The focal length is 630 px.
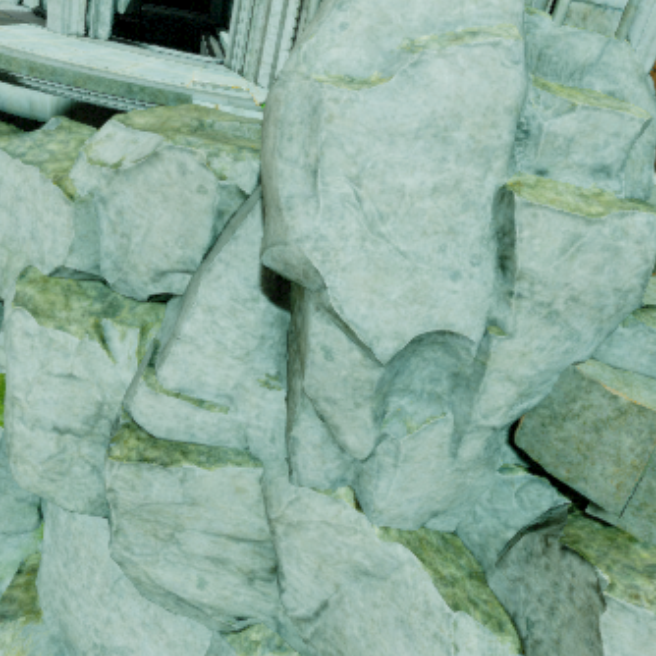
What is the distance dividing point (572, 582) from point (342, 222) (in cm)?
290

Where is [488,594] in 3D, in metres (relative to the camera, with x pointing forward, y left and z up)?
(5.49, -1.22, -2.05)

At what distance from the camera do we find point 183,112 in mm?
6806

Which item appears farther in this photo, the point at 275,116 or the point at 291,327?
the point at 291,327

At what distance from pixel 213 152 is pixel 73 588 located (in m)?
5.90

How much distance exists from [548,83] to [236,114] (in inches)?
162

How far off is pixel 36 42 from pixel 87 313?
4.92 m

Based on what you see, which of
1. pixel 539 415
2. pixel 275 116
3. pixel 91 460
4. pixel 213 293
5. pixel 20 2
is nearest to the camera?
pixel 275 116

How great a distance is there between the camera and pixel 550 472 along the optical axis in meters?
5.12

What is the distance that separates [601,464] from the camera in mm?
4836

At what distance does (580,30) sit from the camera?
14.6ft

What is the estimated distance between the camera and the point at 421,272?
424 cm

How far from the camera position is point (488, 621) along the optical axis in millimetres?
5286

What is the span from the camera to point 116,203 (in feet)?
20.5

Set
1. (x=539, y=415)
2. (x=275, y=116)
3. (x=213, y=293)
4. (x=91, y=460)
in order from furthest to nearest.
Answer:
(x=91, y=460) → (x=213, y=293) → (x=539, y=415) → (x=275, y=116)

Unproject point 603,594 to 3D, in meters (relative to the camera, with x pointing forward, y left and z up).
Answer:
(4.41, -1.68, -1.61)

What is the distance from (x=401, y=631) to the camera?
5.42 metres

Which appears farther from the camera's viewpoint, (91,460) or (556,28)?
(91,460)

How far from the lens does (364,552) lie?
5508 millimetres

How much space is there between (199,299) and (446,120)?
8.95 feet

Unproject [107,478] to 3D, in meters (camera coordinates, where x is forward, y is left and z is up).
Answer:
(5.91, 2.09, -1.37)

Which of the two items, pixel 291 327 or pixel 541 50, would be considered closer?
pixel 541 50

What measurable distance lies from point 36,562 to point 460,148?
8760mm
